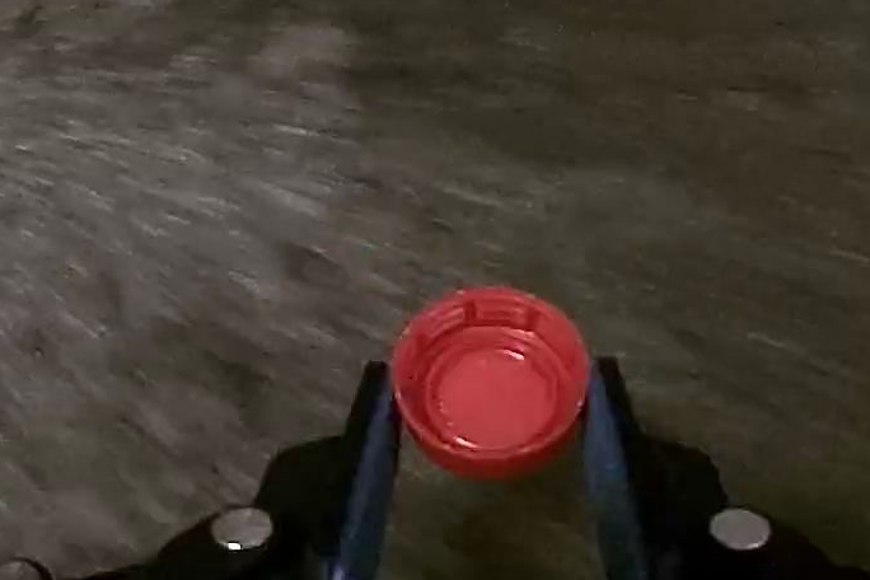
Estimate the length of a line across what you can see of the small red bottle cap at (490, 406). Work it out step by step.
Actual size: about 3.1 cm
Edge pixels: (490, 288), (490, 477)
Size in the image = 477 - 288 = 189 px
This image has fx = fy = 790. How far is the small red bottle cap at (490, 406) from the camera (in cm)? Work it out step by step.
Depth = focal length * actual size / size in the image = 790 * 3.1 / 189 = 13.0 cm
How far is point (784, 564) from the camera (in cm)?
6.7
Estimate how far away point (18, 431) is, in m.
0.164
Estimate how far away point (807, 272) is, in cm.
20.7
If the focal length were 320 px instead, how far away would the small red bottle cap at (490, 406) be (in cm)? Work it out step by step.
Depth = focal length * actual size / size in the image = 320 * 3.1 / 189 = 5.2 cm
